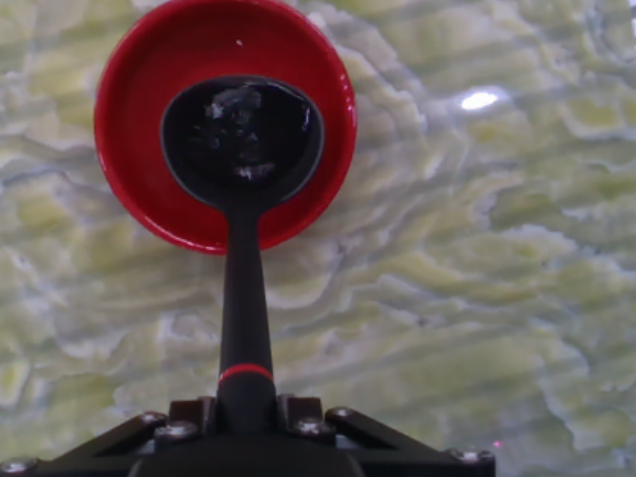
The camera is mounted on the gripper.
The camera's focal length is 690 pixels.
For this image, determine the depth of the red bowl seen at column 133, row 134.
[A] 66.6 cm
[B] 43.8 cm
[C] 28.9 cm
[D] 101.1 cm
B
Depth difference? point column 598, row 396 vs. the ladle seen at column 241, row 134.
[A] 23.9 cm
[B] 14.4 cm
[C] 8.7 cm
A
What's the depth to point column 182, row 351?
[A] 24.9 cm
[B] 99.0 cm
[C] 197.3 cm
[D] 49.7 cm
D
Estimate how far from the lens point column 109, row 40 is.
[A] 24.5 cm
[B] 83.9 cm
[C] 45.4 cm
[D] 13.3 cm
C
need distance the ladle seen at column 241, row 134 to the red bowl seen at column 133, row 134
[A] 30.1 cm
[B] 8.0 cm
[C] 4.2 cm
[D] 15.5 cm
D
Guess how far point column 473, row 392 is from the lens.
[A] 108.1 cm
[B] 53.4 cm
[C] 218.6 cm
B
